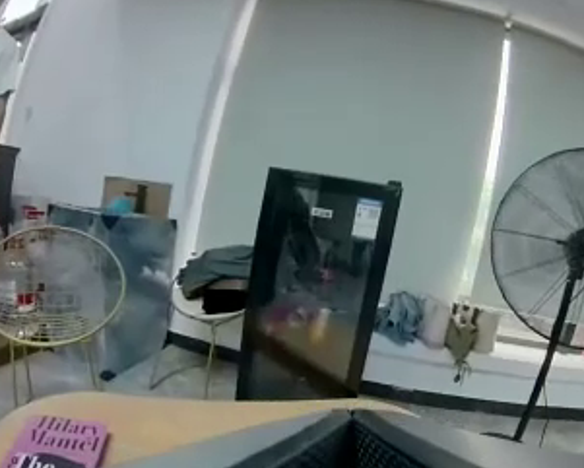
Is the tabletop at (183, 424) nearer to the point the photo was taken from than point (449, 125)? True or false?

True

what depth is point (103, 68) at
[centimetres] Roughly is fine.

201 cm.

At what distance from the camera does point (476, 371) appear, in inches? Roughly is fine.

Its depth is about 52 in.

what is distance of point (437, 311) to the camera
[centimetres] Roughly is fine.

Around 142 cm.

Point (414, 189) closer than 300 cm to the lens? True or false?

True

